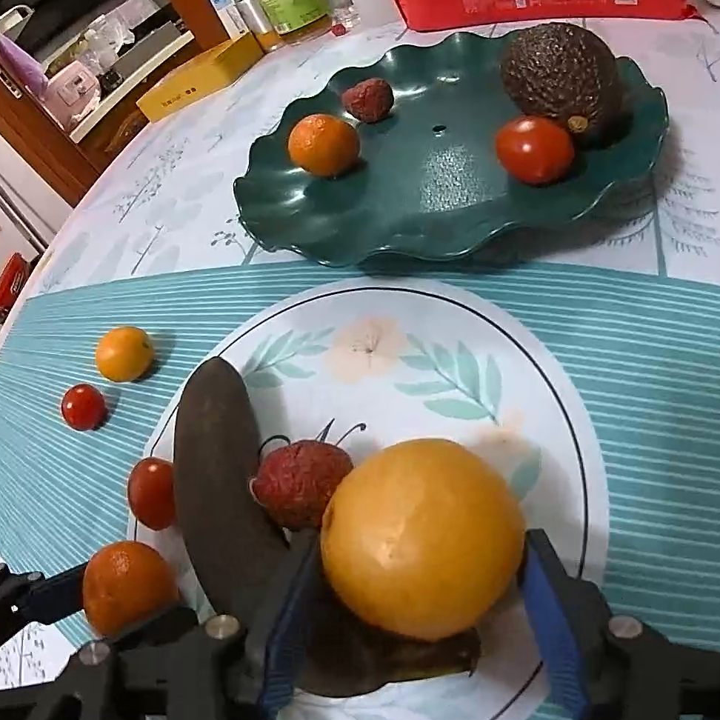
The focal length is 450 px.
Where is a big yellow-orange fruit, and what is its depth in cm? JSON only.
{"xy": [421, 531], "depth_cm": 9.6}
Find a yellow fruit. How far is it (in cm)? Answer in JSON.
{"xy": [125, 350], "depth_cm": 19.7}
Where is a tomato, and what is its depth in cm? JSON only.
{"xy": [532, 147], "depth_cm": 16.5}
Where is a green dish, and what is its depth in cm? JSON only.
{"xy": [430, 190], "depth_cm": 20.0}
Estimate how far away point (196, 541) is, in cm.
12.9
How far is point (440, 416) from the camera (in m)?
0.157
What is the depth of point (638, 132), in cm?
16.1
